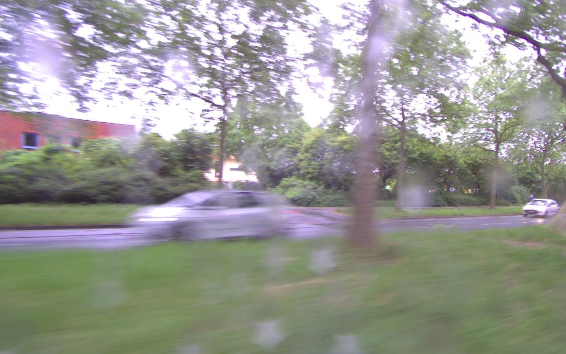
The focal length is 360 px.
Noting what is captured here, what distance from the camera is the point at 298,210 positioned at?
10.9 meters

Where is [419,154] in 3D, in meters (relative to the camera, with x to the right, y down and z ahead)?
(12.59, -2.01, 32.46)

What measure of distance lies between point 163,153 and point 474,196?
3315 cm

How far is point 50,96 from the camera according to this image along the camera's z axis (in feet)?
55.5

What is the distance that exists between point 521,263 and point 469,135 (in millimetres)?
27829

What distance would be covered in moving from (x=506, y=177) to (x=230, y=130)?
115 feet

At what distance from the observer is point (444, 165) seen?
43.2m

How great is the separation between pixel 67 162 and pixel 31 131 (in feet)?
47.0

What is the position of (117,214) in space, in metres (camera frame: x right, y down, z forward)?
(-6.41, 1.42, 14.48)

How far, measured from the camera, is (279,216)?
10.6 m

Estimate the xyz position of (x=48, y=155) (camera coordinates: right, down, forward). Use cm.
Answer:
(-1375, -119, 2227)

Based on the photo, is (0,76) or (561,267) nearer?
(561,267)

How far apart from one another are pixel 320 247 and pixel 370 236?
902 millimetres

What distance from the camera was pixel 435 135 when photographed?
2780cm

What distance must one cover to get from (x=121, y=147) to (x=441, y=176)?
117 feet

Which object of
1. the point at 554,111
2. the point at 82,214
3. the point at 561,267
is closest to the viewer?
the point at 561,267

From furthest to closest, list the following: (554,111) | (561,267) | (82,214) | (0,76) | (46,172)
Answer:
1. (554,111)
2. (46,172)
3. (0,76)
4. (82,214)
5. (561,267)

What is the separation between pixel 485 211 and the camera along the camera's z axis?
27.5 m

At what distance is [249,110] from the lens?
2326 centimetres

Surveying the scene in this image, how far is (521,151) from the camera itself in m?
34.4

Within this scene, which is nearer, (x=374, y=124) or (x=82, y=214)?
(x=374, y=124)

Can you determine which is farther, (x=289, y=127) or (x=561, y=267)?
(x=289, y=127)

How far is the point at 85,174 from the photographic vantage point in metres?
21.8
